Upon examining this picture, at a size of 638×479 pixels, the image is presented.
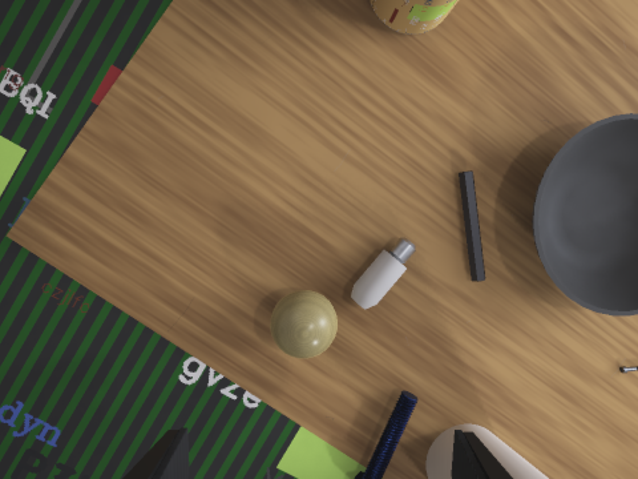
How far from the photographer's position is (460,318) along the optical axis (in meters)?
0.28

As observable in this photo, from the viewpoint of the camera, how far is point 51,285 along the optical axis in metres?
0.27

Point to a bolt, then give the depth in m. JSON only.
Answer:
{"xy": [390, 437], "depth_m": 0.274}

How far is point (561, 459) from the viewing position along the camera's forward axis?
296 mm

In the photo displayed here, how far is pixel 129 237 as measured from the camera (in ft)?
0.88

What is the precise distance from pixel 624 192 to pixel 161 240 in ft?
0.98

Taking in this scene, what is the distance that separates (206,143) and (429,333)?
0.19 metres

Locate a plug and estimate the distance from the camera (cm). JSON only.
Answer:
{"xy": [382, 274], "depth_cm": 26.0}

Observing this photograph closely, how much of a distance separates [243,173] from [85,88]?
0.335 feet

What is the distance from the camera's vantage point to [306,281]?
277 millimetres

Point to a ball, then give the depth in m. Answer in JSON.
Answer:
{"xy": [303, 323], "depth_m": 0.239}

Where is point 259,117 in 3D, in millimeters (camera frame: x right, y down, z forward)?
(-36, -74, 266)

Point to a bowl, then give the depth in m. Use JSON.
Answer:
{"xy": [628, 214], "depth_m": 0.279}

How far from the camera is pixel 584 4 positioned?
10.59 inches

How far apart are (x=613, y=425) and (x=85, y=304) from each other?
0.36 metres

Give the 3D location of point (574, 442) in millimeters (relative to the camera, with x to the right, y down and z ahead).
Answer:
(179, 142, 296)

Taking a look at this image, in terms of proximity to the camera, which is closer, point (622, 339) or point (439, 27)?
point (439, 27)

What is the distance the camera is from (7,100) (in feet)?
0.85

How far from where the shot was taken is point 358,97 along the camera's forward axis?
268 millimetres

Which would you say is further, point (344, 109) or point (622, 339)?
point (622, 339)

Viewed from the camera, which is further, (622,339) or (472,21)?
(622,339)
